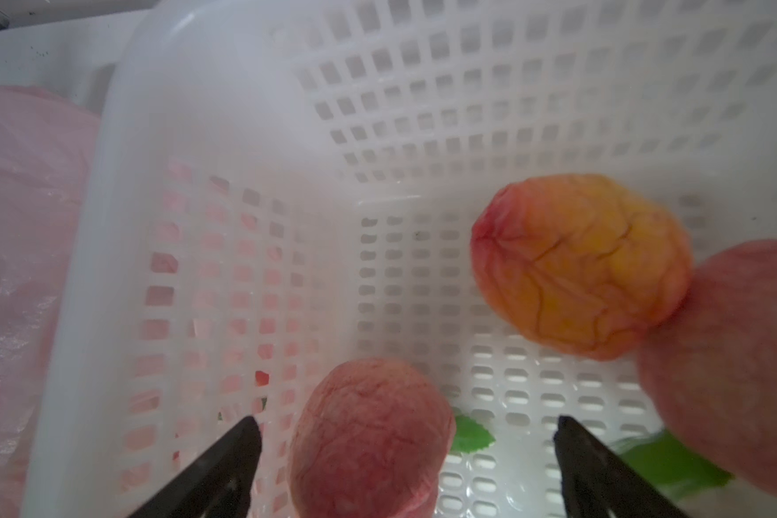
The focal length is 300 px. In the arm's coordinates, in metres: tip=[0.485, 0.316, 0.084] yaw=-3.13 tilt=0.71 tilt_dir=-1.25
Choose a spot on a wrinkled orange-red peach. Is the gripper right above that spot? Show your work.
Wrinkled orange-red peach: pixel (581, 256)
Where the gripper would land: (437, 393)
Offset right in the picture ≈ 0.055 m
Offset up in the picture ≈ 0.050 m
Picture right, in the arm's axes = (cos(yaw), sin(yaw)) = (cos(-3.13), sin(-3.13)) = (-1.000, -0.012)
Picture up, in the arm's axes = (-sin(yaw), cos(yaw)) = (0.012, -1.000)
Move = offset right × picture right + offset up × picture up = 0.055 × (-1.000, -0.012) + 0.050 × (0.012, -1.000) = (-0.054, -0.051) m
New position = tip + move = (0.485, 0.316) + (-0.054, -0.051) = (0.431, 0.265) m
Distance to move = √((-0.054)² + (-0.051)²) = 0.074 m
Lined up (within 0.02 m)? 0.074 ≥ 0.02, so no
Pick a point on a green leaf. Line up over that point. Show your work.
Green leaf: pixel (472, 438)
Where the gripper would land: (437, 393)
Offset right in the picture ≈ 0.017 m
Offset up in the picture ≈ -0.018 m
Picture right, in the arm's axes = (cos(yaw), sin(yaw)) = (cos(-3.13), sin(-3.13)) = (-1.000, -0.012)
Picture up, in the arm's axes = (-sin(yaw), cos(yaw)) = (0.012, -1.000)
Move = offset right × picture right + offset up × picture up = 0.017 × (-1.000, -0.012) + (-0.018) × (0.012, -1.000) = (-0.017, 0.018) m
New position = tip + move = (0.485, 0.316) + (-0.017, 0.018) = (0.468, 0.334) m
Distance to move = √((-0.017)² + 0.018²) = 0.025 m
Already lined up (within 0.02 m)? 0.025 ≥ 0.02, so no
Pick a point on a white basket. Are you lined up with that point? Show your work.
White basket: pixel (316, 135)
Where the gripper would land: (437, 393)
Offset right in the picture ≈ -0.041 m
Offset up in the picture ≈ 0.106 m
Picture right, in the arm's axes = (cos(yaw), sin(yaw)) = (cos(-3.13), sin(-3.13)) = (-1.000, -0.012)
Picture up, in the arm's axes = (-sin(yaw), cos(yaw)) = (0.012, -1.000)
Move = offset right × picture right + offset up × picture up = -0.041 × (-1.000, -0.012) + 0.106 × (0.012, -1.000) = (0.042, -0.106) m
New position = tip + move = (0.485, 0.316) + (0.042, -0.106) = (0.527, 0.210) m
Distance to move = √(0.042² + (-0.106)²) = 0.114 m
Lined up (within 0.02 m)? 0.114 ≥ 0.02, so no
